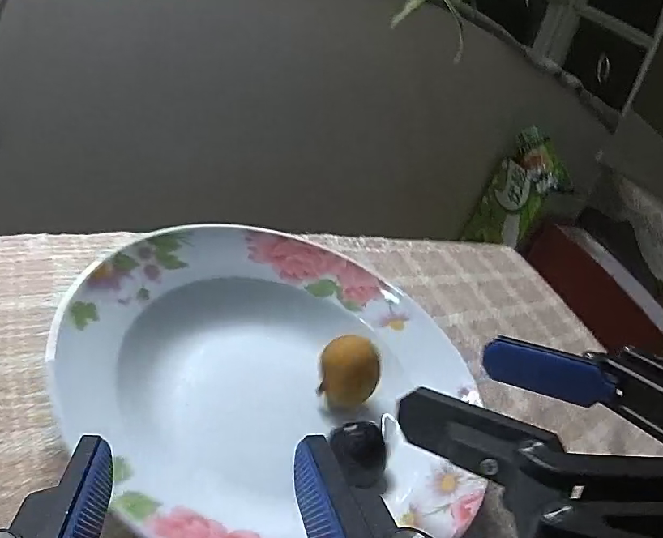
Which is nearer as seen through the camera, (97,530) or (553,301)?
(97,530)

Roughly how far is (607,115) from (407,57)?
24.19 inches

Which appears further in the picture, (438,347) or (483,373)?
(483,373)

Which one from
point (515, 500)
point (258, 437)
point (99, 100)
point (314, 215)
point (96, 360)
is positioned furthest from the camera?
point (314, 215)

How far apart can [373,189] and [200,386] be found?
0.59 m

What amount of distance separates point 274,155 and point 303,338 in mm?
425

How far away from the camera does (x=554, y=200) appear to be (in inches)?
32.35

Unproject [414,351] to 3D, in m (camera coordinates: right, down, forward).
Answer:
(0.040, 0.038, 0.232)

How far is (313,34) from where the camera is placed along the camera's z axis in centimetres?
53.7

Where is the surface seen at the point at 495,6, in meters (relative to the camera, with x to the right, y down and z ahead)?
(0.659, -0.960, 1.598)

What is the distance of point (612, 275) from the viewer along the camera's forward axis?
2.520ft

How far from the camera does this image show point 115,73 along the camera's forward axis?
445mm

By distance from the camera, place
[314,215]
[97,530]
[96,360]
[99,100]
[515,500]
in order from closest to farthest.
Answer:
[97,530] → [515,500] → [96,360] → [99,100] → [314,215]

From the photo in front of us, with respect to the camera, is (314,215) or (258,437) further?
(314,215)

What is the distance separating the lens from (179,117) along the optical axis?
51.7 cm

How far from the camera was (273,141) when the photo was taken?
60.2cm

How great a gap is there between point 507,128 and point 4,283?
32.12 inches

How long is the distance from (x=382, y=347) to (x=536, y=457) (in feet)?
0.41

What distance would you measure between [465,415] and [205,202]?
52.5 cm

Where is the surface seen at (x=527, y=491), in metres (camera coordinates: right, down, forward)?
(0.052, 0.052, 0.109)

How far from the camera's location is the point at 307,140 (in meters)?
0.63

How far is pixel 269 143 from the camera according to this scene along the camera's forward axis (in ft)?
1.97

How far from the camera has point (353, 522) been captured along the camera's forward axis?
0.276 feet
